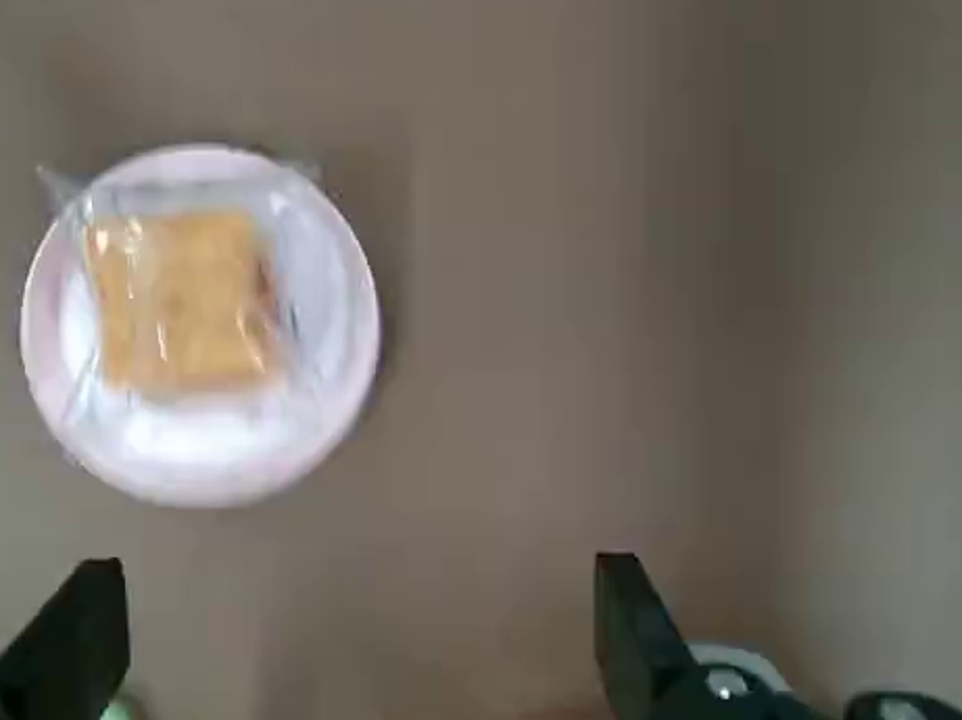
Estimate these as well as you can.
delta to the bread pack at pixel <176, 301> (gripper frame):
left by 0.094 metres, up by 0.021 metres and forward by 0.197 metres
